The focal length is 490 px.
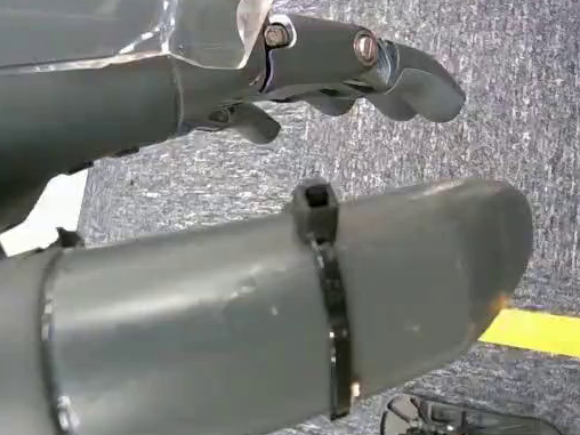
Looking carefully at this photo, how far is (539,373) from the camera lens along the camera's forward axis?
20.80 inches

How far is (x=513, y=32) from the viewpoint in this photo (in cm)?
61.7

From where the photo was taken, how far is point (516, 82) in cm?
60.3

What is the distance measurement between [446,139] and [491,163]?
7.2 cm

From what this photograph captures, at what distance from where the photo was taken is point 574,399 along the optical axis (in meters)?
0.502

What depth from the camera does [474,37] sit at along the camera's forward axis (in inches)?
25.55

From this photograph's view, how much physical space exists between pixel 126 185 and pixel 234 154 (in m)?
0.300

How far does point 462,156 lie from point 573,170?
0.451 ft

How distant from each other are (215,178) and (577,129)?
1.946ft

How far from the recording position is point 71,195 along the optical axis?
115.4 cm

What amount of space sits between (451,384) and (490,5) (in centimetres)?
50.4

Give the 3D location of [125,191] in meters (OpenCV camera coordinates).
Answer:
(-0.340, -0.054, 1.059)

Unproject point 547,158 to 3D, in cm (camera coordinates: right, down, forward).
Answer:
(31.1, -7.2, 56.4)

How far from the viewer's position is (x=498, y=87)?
61.7 centimetres

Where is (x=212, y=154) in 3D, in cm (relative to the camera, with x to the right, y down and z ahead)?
(-13.8, -11.4, 91.9)

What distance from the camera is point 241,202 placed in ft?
2.819

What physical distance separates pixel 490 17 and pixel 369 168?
0.260 meters

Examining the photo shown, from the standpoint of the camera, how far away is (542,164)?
0.567 m
